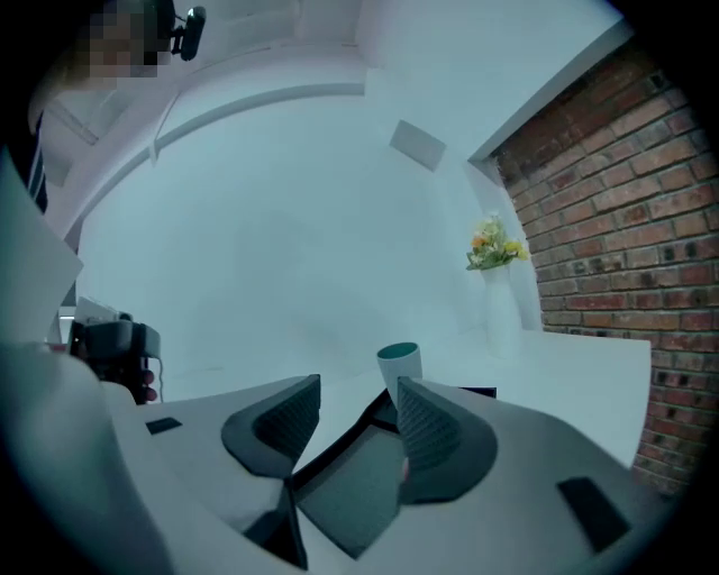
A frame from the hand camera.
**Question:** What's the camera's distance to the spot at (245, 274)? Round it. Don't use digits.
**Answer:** fifty centimetres

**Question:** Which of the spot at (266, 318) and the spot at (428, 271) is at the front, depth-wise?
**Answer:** the spot at (266, 318)

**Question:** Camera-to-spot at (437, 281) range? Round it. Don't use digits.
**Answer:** sixty-one centimetres

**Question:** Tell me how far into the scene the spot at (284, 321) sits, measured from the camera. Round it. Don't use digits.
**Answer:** fifty-one centimetres

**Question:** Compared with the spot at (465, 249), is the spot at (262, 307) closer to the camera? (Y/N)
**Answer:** Y

